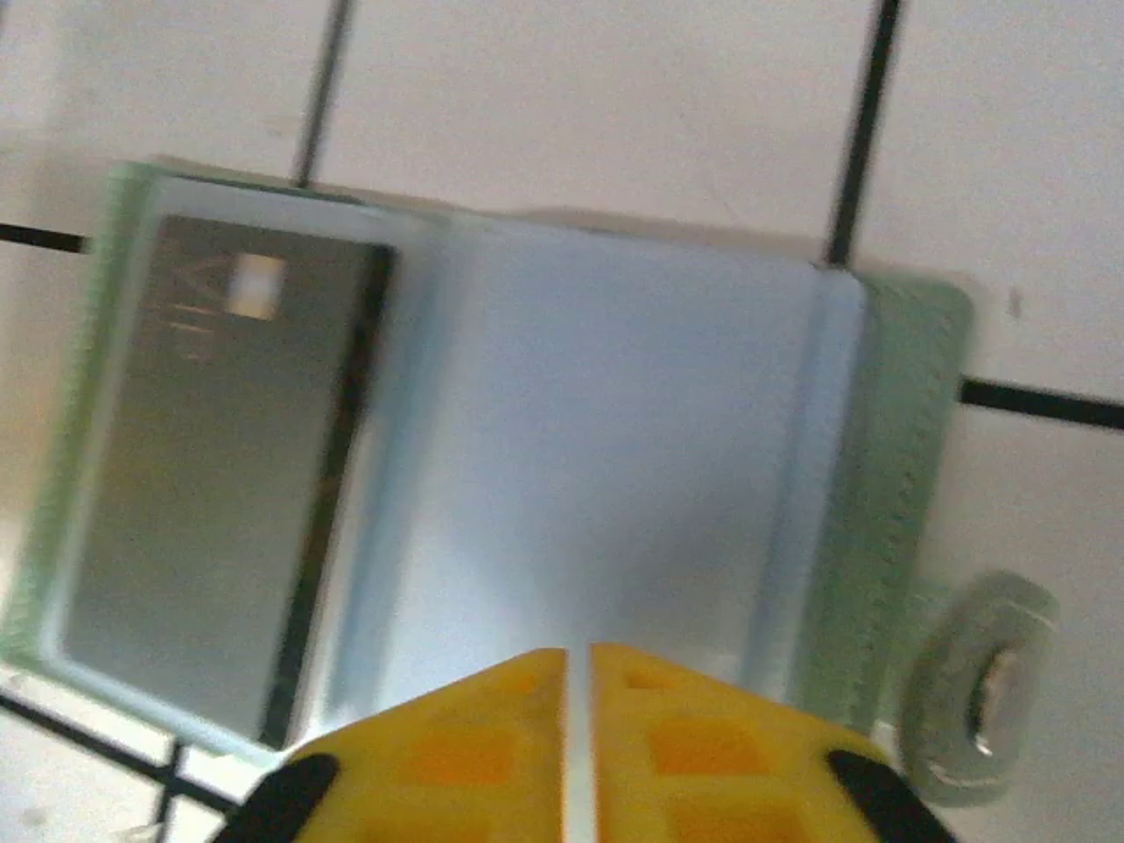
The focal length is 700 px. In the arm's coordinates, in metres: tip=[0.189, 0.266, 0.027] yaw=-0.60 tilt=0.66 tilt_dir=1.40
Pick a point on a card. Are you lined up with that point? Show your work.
Card: pixel (220, 476)
Going straight down, the gripper lands at: (609, 660)
Error right in the picture ≈ -0.066 m
Error up in the picture ≈ 0.030 m
Picture right, in the arm's axes = (cos(yaw), sin(yaw)) = (cos(-0.60), sin(-0.60)) = (0.825, -0.565)
Picture up, in the arm's axes = (-sin(yaw), cos(yaw)) = (0.565, 0.825)
Move = error right × picture right + error up × picture up = -0.066 × (0.825, -0.565) + 0.030 × (0.565, 0.825) = (-0.038, 0.062) m
Goal = tip + move = (0.189, 0.266) + (-0.038, 0.062) = (0.151, 0.328) m
Distance to move = √((-0.038)² + 0.062²) = 0.073 m
Lined up (within 0.02 m)? 0.073 ≥ 0.02, so no
